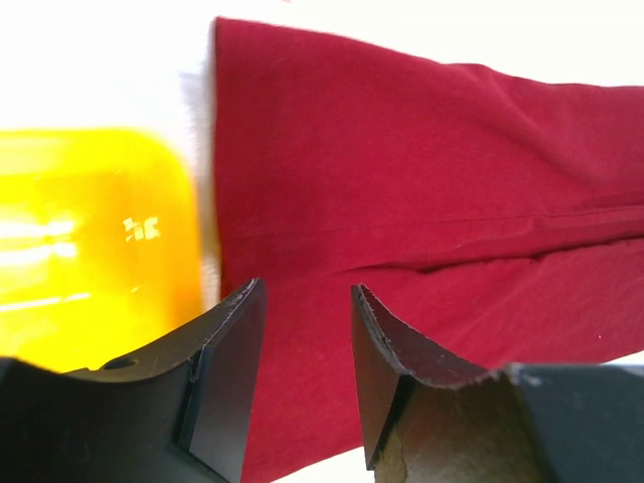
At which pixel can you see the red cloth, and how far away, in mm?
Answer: (403, 171), 208 mm
